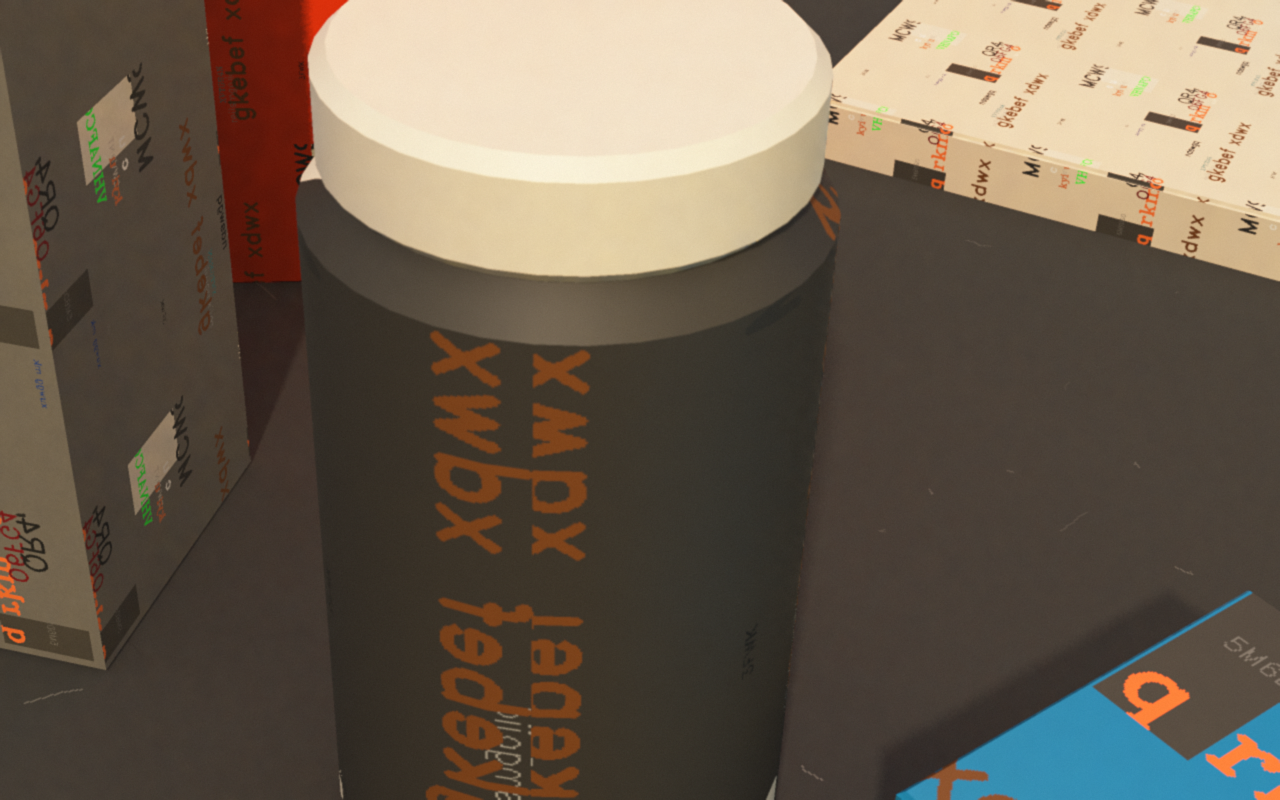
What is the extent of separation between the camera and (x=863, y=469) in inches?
14.76

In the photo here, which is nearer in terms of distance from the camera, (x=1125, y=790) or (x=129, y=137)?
(x=1125, y=790)

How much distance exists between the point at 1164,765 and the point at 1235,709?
1.6cm

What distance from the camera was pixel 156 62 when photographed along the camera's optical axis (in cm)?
30.1

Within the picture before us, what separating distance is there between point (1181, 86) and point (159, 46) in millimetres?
281

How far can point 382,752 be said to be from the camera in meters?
0.250

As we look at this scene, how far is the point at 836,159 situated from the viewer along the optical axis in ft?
1.567

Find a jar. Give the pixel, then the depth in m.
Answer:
[565, 388], 0.205 m

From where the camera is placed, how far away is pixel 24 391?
0.949ft

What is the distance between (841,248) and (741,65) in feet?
0.766

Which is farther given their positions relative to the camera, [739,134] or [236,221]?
[236,221]

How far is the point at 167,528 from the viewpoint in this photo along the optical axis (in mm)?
335

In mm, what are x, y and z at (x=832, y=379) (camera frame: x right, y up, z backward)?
(40, 4, -400)

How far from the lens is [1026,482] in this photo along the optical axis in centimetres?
37.3

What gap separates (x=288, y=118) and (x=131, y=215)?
10.2cm

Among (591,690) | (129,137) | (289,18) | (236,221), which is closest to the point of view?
(591,690)

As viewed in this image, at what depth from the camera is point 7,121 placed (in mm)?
262

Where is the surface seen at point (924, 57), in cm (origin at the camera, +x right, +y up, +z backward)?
(7.3, 8.8, -49.3)
